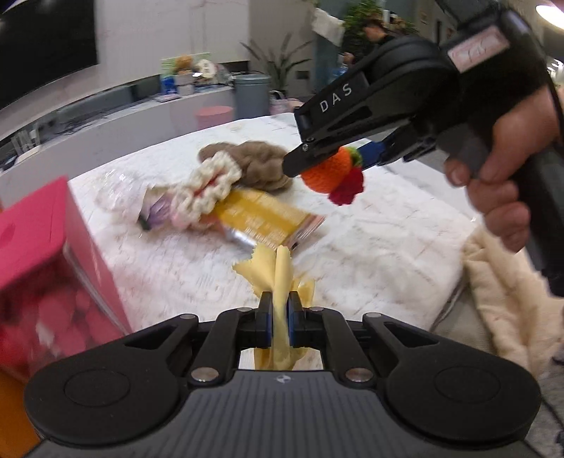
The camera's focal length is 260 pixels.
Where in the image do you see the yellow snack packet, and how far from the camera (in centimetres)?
(268, 218), 25.0 centimeters
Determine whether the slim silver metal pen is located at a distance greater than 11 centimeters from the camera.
No slim silver metal pen in view, so I can't say.
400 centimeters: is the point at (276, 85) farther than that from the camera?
no
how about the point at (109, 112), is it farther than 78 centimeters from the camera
yes
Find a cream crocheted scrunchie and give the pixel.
(208, 187)
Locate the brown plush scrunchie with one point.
(257, 162)
